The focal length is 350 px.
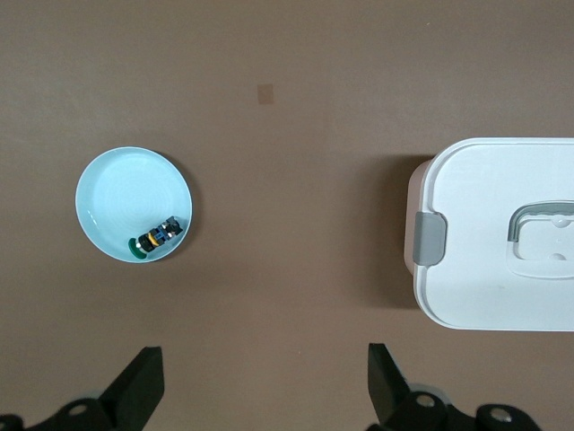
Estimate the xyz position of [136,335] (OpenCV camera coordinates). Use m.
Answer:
(-0.268, 0.203, 0.606)

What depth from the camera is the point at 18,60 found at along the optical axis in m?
0.531

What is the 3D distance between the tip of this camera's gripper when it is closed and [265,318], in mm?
448

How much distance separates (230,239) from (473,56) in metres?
0.473

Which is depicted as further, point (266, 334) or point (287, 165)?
point (266, 334)

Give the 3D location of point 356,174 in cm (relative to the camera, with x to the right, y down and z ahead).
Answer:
(10.7, -7.2, 55.6)

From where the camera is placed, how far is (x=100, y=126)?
546 mm

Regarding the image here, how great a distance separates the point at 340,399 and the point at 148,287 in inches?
15.47

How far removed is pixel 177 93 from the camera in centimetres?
53.7

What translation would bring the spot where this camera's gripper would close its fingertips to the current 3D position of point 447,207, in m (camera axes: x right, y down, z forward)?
(0.197, -0.076, 0.244)

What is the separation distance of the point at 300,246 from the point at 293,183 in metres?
0.104

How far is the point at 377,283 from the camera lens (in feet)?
1.922

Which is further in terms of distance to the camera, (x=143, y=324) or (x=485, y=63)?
(x=143, y=324)

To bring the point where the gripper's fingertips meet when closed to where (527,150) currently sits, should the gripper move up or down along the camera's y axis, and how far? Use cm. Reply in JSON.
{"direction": "up", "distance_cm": 14.1}

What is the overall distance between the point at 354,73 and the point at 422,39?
113 millimetres

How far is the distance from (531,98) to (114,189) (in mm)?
674

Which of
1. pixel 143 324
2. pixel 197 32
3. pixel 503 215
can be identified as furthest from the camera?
pixel 143 324

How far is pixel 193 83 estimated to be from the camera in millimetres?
534

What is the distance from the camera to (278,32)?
0.521m

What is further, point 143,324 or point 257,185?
point 143,324

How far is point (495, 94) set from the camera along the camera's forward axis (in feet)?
1.749

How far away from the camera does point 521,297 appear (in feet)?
1.394

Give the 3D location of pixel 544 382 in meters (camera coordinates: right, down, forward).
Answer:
(0.454, 0.290, 0.613)

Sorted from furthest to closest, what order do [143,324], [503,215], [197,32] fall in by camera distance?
[143,324] → [197,32] → [503,215]

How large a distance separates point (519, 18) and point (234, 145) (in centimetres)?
46.9

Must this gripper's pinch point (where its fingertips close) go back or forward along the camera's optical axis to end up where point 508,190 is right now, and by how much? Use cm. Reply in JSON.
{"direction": "forward", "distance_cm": 24.0}

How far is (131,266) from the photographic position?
0.585 meters
